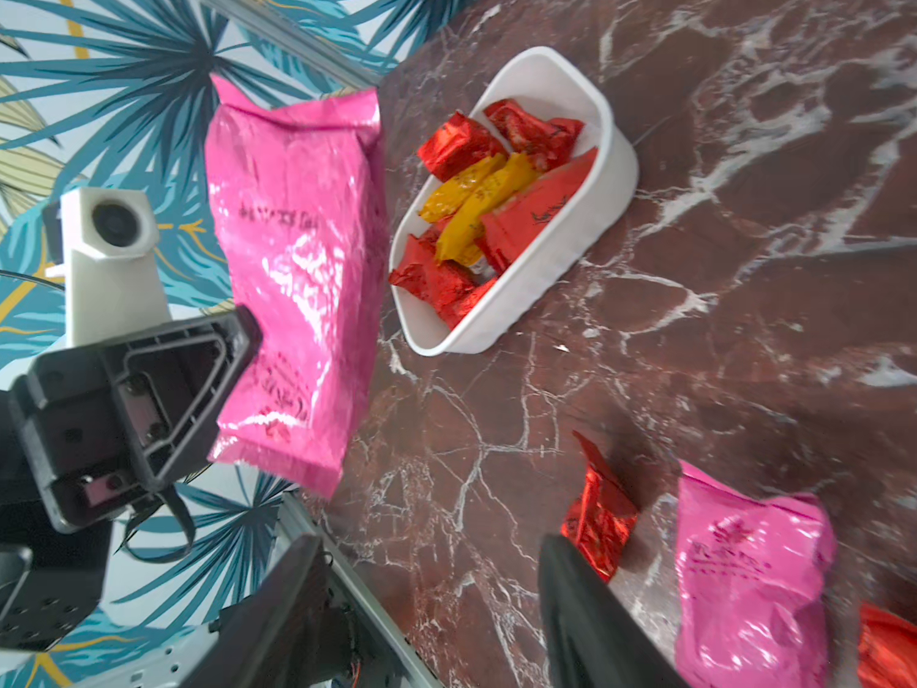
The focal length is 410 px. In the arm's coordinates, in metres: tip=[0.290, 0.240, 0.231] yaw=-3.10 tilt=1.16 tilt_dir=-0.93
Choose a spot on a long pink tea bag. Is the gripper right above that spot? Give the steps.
Long pink tea bag: at (293, 161)
Going straight down, the gripper lands at: (712, 534)
Offset right in the picture ≈ -0.013 m
Offset up in the picture ≈ 0.095 m
Picture right, in the arm's axes = (cos(yaw), sin(yaw)) = (cos(-3.10), sin(-3.10)) = (-0.999, -0.042)
Picture up, in the arm's axes = (-sin(yaw), cos(yaw)) = (0.042, -0.999)
Move = offset right × picture right + offset up × picture up = -0.013 × (-0.999, -0.042) + 0.095 × (0.042, -0.999) = (0.017, -0.094) m
Goal = tip + move = (0.290, 0.240) + (0.017, -0.094) = (0.307, 0.146) m
Length of the move = √(0.017² + (-0.094)²) = 0.096 m
Lined up (within 0.02 m)? 0.096 ≥ 0.02, so no
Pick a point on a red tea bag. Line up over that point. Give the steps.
Red tea bag: at (464, 141)
Going straight down, the gripper lands at: (712, 534)
Offset right in the picture ≈ -0.118 m
Offset up in the picture ≈ 0.289 m
Picture right, in the arm's axes = (cos(yaw), sin(yaw)) = (cos(-3.10), sin(-3.10)) = (-0.999, -0.042)
Picture up, in the arm's axes = (-sin(yaw), cos(yaw)) = (0.042, -0.999)
Move = offset right × picture right + offset up × picture up = -0.118 × (-0.999, -0.042) + 0.289 × (0.042, -0.999) = (0.130, -0.284) m
Goal = tip + move = (0.290, 0.240) + (0.130, -0.284) = (0.420, -0.044) m
Length of the move = √(0.130² + (-0.284)²) = 0.312 m
Lined up to begin with (within 0.02 m)? 0.312 ≥ 0.02, so no
